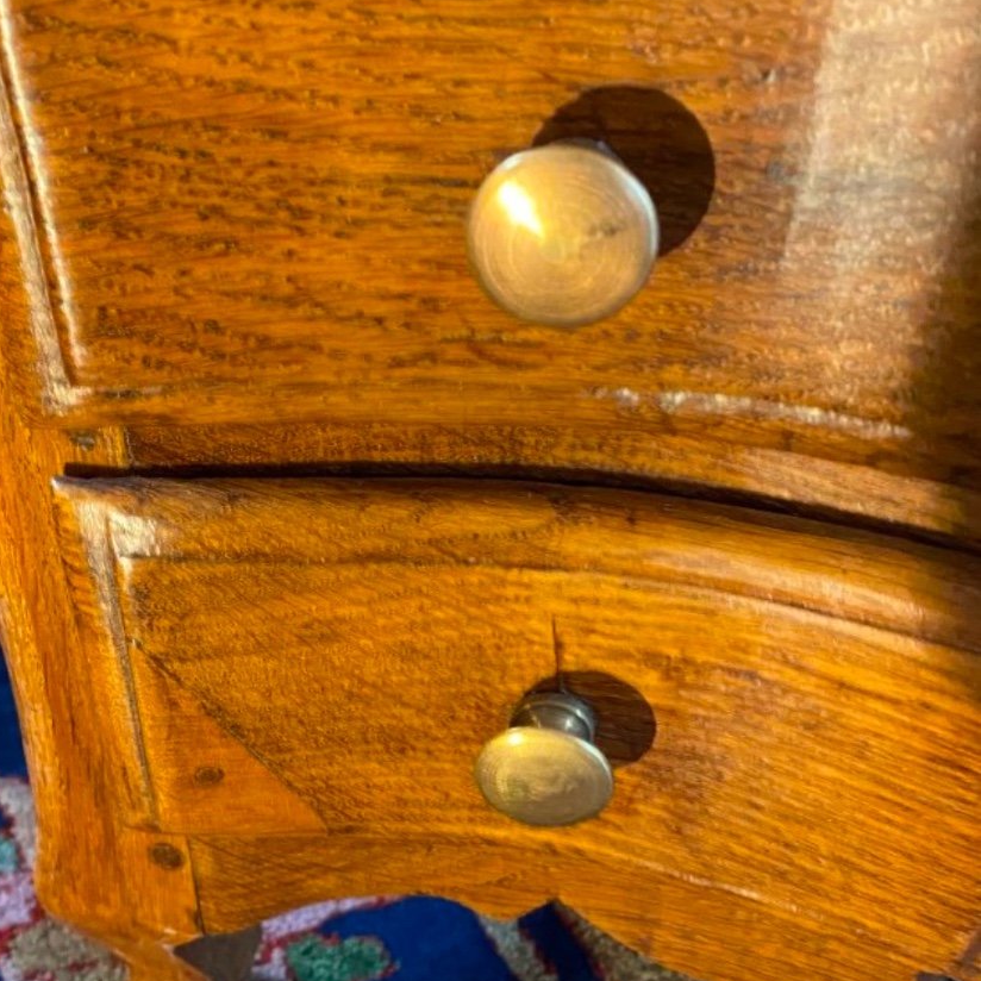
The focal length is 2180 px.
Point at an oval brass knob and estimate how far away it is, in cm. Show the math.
Pixel: (562, 233)
Endpoints: (467, 243), (658, 225)
Size in pixels = √((658 − 467)² + (243 − 225)²) = 192 px
Real size ≈ 3.2 cm
Distance from the camera = focal length × real size ÷ size in pixels = 2180 × 3.2 ÷ 192 = 36.3 cm
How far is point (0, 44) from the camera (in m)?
0.382
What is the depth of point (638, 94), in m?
0.369
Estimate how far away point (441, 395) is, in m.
0.416
